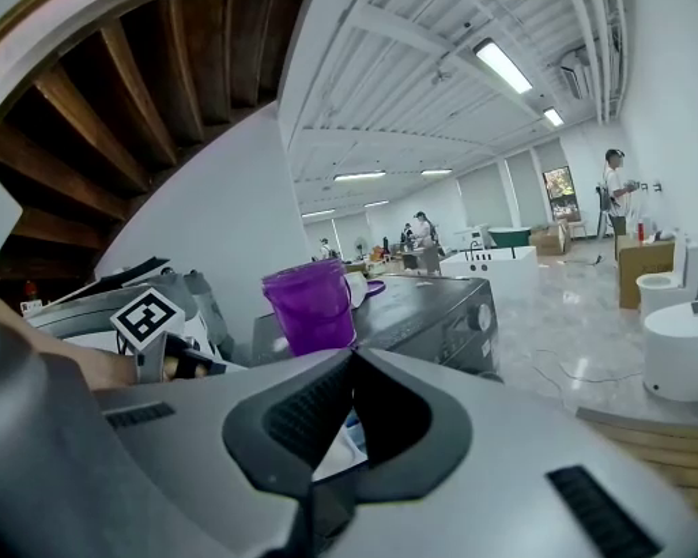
- Quick one: depth of the spot at pixel (430, 153) in meters? Answer in JSON.
- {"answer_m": 3.621}
- Quick one: depth of the spot at pixel (301, 261) in meters? Answer in JSON.
- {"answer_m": 1.800}
- Quick one: depth of the spot at pixel (252, 72) in meters? Answer in JSON.
- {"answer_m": 0.936}
- Quick one: depth of the bucket @ (310, 306) in meters? Answer in JSON.
- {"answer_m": 0.349}
- Quick one: depth of the spot at pixel (266, 283) in meters? Answer in JSON.
- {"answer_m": 0.357}
- Quick one: depth of the spot at pixel (249, 94) in meters? Answer in JSON.
- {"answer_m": 1.150}
- Out of the spot at pixel (231, 117) and the spot at pixel (448, 266), which is closer in? Answer in JSON.
- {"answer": "spot at pixel (231, 117)"}
